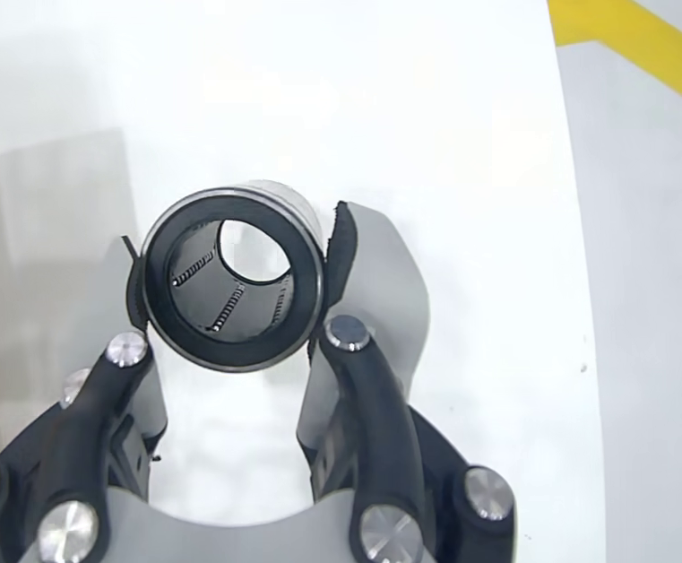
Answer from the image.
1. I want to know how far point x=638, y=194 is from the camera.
0.851 metres.
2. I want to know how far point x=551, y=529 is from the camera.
0.264 metres.
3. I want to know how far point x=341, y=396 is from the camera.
0.086 metres.
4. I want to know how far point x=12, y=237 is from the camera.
0.223 metres.
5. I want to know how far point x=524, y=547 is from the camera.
0.265 metres.
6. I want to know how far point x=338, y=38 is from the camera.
0.219 metres.
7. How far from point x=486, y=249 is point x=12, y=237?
0.273 metres.
